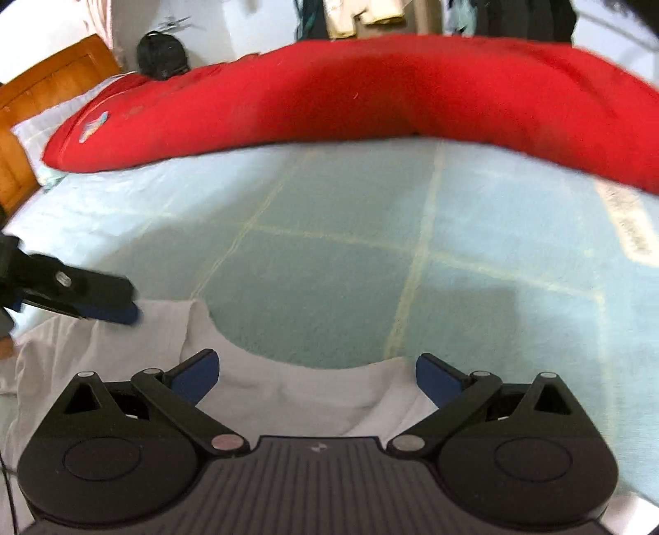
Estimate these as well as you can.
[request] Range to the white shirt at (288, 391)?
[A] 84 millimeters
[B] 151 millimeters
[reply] B
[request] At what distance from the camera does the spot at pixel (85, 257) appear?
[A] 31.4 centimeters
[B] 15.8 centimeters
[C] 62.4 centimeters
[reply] A
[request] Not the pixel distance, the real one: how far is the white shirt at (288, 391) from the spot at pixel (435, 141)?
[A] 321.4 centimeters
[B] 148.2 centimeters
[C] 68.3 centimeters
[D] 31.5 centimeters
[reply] D
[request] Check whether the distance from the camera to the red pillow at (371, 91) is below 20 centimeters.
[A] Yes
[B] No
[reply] B
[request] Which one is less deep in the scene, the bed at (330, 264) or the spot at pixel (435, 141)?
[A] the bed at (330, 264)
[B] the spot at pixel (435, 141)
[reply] A
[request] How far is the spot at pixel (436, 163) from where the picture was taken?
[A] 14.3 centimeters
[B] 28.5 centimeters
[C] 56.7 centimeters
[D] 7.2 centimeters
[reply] B
